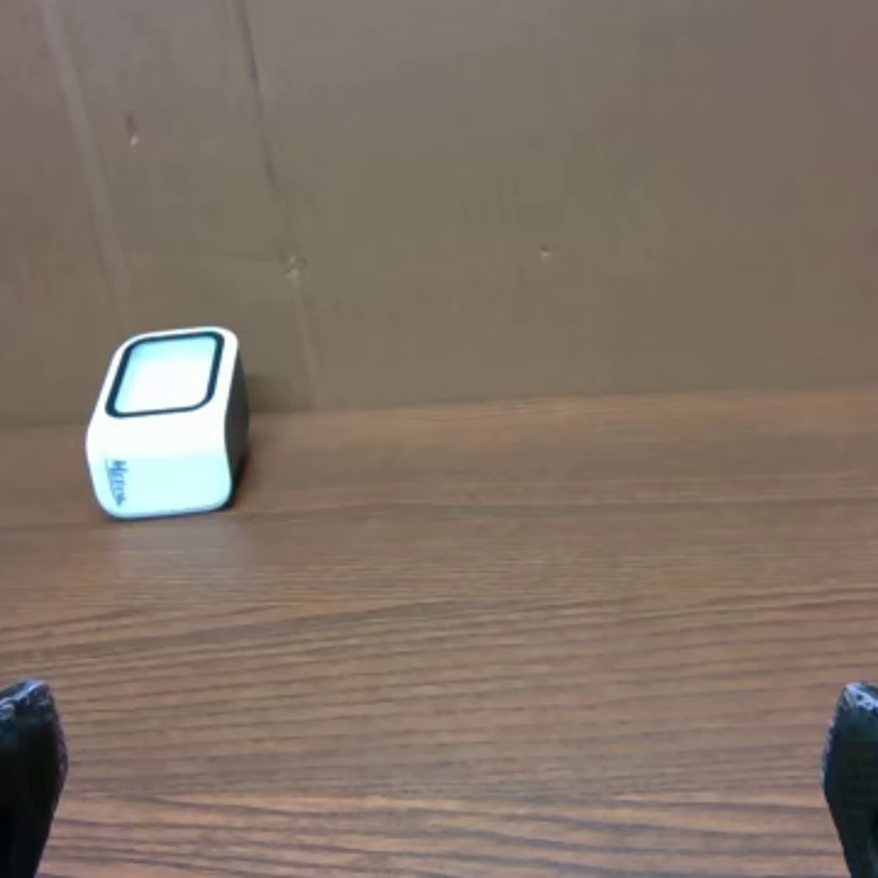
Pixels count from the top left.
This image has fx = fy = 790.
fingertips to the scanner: 44.0 centimetres
